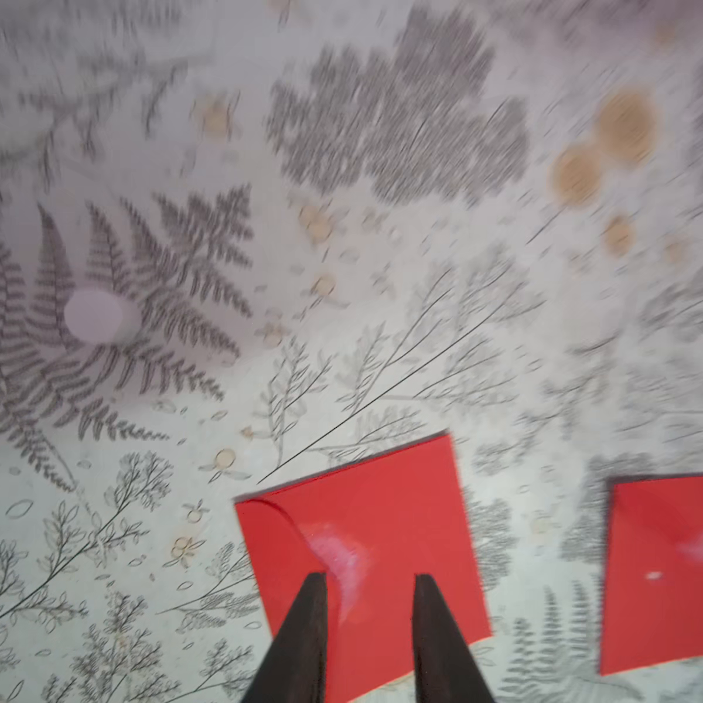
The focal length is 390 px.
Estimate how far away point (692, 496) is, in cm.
22.7
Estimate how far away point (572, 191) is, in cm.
20.0
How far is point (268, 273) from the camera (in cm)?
17.3
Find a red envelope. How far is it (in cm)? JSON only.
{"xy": [681, 525], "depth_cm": 22.6}
